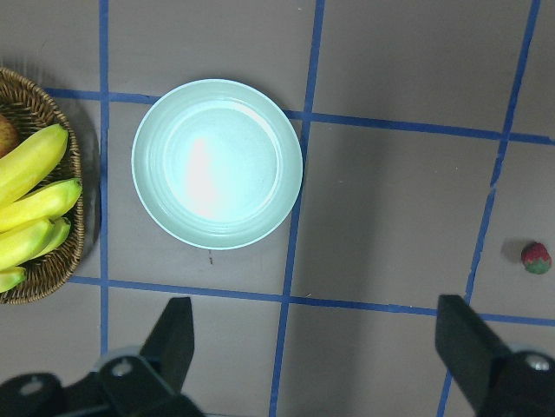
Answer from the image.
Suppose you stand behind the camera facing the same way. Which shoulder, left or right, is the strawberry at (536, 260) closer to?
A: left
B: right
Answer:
B
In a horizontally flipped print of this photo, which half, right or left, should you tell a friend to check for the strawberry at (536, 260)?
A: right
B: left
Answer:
B
